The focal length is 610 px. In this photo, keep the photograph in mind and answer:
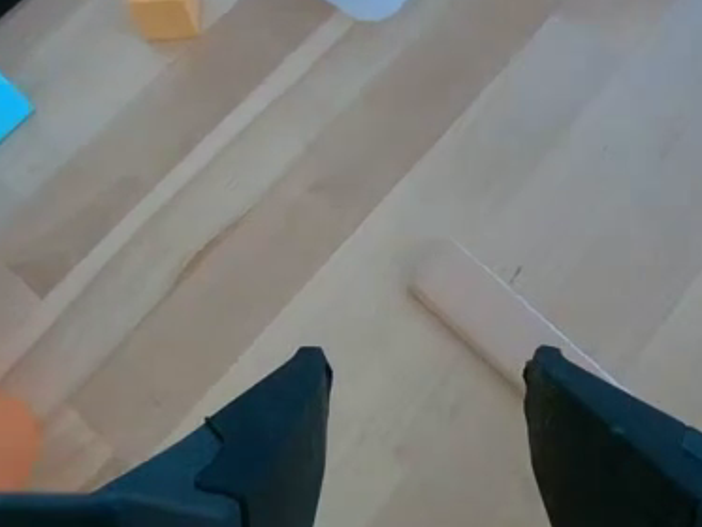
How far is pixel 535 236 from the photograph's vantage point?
0.979 ft

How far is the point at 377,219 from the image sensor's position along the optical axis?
1.002 ft

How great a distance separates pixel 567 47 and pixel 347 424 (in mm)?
231

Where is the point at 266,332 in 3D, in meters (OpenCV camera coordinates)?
(-0.040, 0.033, 0.290)

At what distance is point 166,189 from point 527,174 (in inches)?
7.27

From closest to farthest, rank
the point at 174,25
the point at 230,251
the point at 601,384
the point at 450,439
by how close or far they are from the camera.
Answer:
the point at 601,384 → the point at 450,439 → the point at 230,251 → the point at 174,25

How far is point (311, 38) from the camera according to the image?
0.340 m

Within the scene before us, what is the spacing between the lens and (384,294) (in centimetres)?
29.3

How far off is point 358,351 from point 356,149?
0.345 ft

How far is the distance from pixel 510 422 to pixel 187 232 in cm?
18.1

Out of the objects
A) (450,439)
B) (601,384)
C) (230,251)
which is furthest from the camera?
(230,251)

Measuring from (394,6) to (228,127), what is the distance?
11.3 centimetres

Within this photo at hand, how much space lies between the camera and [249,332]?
291mm

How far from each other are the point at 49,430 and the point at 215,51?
213mm

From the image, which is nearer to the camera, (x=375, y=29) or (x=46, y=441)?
(x=46, y=441)

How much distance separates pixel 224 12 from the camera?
34.8 centimetres

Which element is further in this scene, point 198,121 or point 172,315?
point 198,121

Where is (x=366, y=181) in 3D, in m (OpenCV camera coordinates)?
(0.008, -0.041, 0.312)

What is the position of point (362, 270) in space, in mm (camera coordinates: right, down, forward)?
(6, 3, 298)

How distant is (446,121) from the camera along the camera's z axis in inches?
12.61

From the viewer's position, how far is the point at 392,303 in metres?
0.292

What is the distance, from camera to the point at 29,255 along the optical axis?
308 mm

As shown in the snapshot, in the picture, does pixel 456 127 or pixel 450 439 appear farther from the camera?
pixel 456 127
